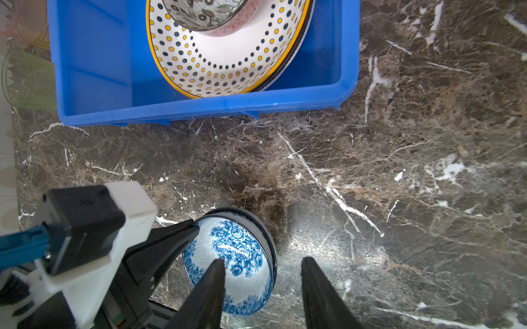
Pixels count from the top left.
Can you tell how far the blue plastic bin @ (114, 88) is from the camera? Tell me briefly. 11.8 in from the camera.
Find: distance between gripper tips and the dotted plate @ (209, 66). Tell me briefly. Close to 9.1 in.
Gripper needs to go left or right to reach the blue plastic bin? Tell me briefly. Left!
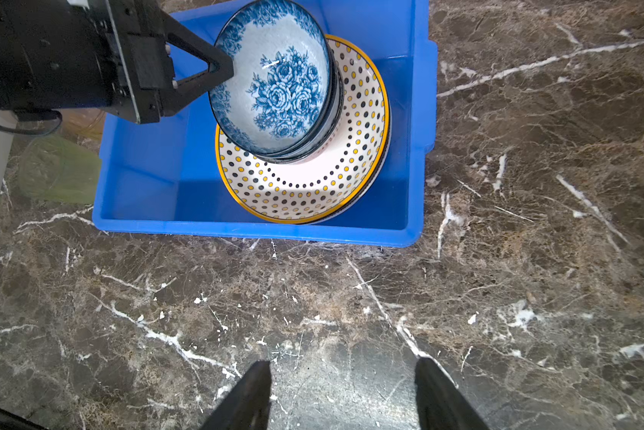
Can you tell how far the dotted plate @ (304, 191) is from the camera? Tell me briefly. 11.8 in from the camera.
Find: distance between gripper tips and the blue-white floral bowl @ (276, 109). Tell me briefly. Close to 9.6 in.
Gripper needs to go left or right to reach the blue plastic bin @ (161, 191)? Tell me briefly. Left!
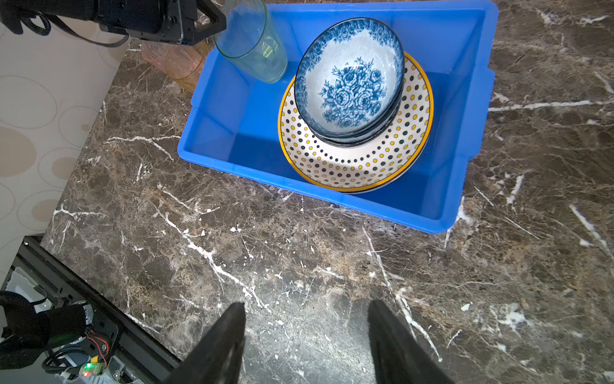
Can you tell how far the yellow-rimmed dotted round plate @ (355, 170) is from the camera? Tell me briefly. 11.7 in from the camera.
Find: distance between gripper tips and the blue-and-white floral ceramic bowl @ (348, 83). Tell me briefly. Close to 10.1 in.
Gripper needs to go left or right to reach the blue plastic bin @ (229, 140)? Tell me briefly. Left!
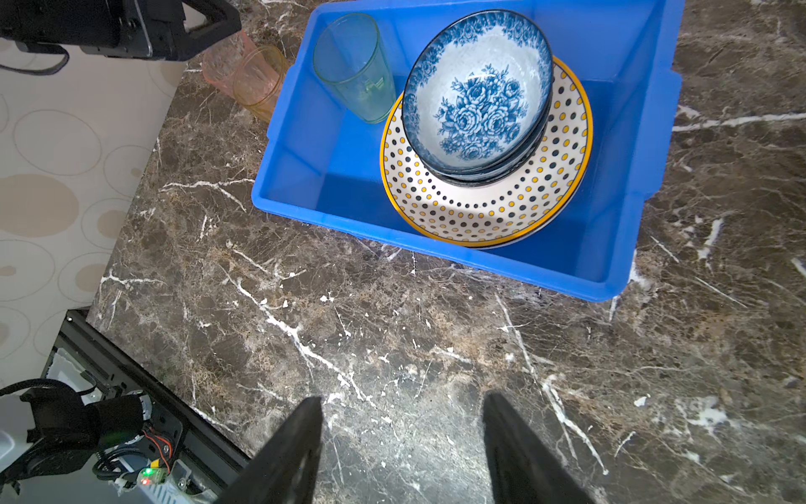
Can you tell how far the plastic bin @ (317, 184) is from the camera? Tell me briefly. 15.7 in from the camera.
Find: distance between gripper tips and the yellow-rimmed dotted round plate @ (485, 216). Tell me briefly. Close to 9.1 in.
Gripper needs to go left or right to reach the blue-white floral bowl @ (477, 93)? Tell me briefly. Right!
